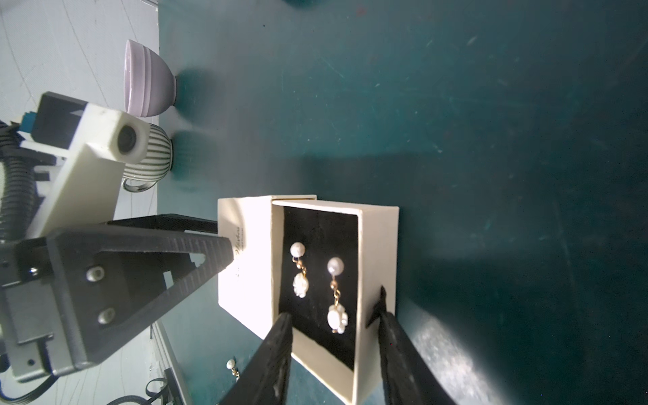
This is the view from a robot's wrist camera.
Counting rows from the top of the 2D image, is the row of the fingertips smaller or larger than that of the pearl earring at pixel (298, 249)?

Larger.

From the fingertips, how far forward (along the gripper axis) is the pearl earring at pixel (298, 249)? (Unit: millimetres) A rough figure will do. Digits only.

44

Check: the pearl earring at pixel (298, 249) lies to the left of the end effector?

Yep.

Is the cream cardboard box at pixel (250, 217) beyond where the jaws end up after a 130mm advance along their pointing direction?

Nope.

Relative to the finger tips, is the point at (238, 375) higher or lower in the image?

Lower.

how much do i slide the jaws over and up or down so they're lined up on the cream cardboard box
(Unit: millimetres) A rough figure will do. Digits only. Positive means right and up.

-51, 12

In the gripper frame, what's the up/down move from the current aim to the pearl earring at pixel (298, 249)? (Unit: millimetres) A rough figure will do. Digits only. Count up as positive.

4

